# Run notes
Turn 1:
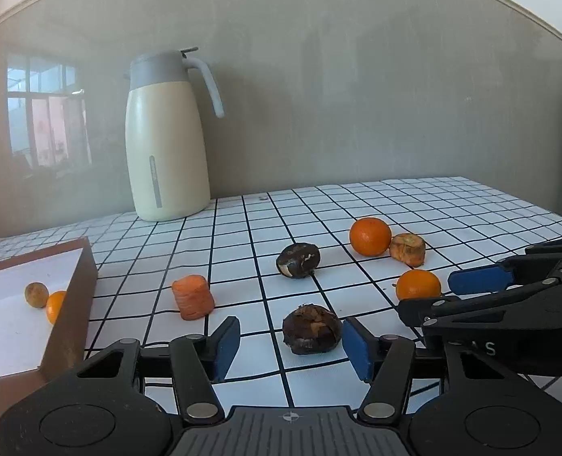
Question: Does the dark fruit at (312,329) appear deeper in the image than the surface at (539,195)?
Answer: nope

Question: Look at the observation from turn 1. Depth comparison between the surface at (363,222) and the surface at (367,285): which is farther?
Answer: the surface at (363,222)

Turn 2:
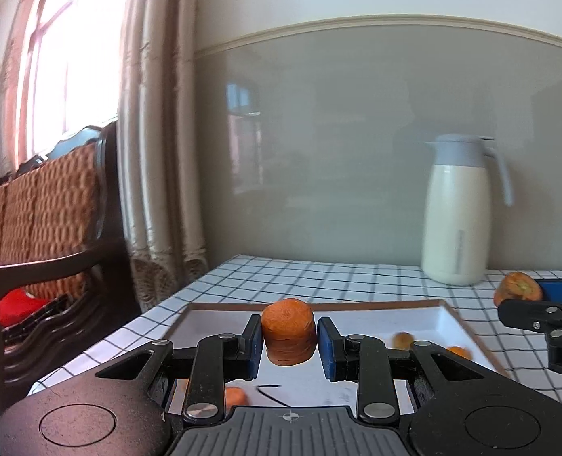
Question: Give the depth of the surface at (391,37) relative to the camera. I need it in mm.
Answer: 535 mm

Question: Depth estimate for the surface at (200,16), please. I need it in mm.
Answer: 688 mm

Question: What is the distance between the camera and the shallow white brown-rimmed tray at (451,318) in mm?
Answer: 303 mm

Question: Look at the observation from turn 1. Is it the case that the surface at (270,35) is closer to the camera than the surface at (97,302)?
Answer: nope

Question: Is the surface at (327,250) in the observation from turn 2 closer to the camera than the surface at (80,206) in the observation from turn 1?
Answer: nope

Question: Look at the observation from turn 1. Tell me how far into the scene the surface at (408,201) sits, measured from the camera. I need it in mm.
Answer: 462 mm

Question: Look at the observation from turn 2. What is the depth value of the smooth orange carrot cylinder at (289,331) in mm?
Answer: 132 mm

